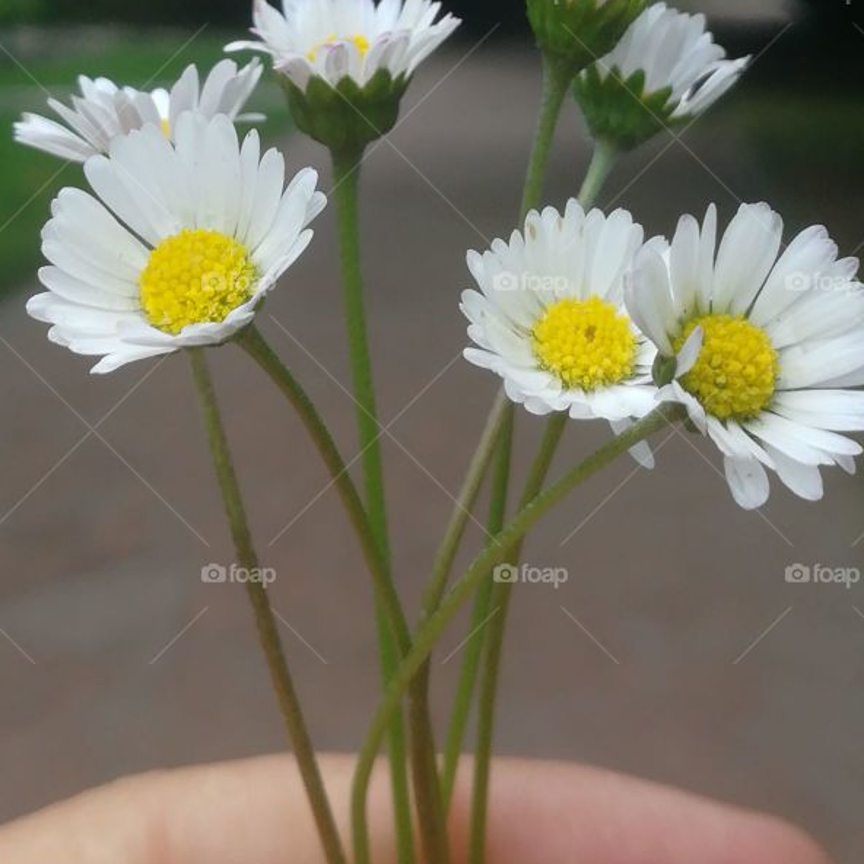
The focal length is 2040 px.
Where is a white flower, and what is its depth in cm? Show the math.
Position in the image: (766, 345)
Edge pixels: (688, 218), (844, 469)
Apparent span = sqrt((844 - 688)**2 + (469 - 218)**2) = 296 px
Actual span ~ 2.0 cm
Distance from the camera = focal length * actual span / apparent span = 2040 * 2.0 / 296 = 13.8 cm
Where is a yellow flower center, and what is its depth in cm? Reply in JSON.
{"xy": [194, 278], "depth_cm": 14.3}
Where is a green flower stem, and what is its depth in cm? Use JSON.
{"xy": [489, 677], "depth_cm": 15.9}
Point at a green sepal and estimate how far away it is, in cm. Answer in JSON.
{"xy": [343, 110], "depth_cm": 14.8}
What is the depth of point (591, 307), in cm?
14.2
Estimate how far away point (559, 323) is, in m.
0.141
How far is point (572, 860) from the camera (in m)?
0.202
